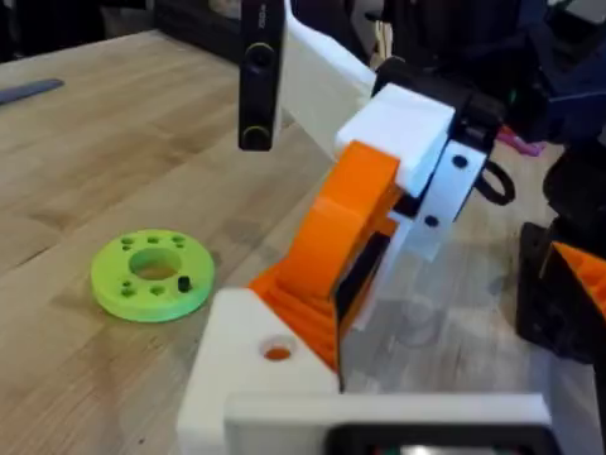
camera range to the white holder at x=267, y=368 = 106 millimeters
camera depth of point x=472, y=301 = 424 millimeters
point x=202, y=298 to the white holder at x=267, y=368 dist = 265 millimeters
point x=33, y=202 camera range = 427 millimeters
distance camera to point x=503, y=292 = 441 millimeters
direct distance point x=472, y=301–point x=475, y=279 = 34 millimeters
